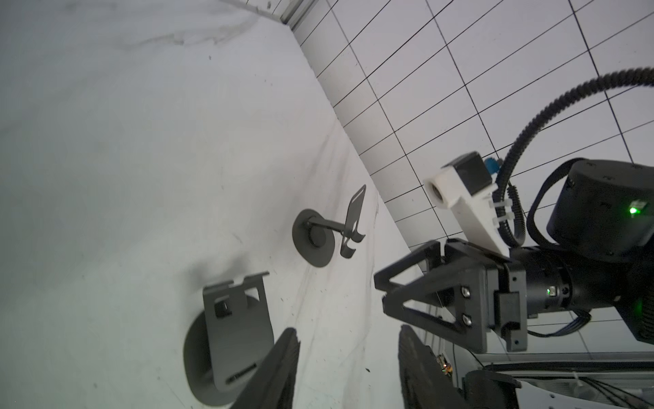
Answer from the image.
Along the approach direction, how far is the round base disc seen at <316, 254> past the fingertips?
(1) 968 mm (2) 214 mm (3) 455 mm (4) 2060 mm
(2) 214 mm
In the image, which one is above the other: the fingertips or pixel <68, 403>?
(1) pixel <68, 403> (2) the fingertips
(2) the fingertips
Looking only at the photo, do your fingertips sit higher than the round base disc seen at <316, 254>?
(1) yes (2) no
(2) no
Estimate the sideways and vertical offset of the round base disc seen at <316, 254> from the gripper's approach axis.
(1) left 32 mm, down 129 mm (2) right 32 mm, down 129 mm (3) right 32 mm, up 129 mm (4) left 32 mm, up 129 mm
(1) left 32 mm, down 129 mm
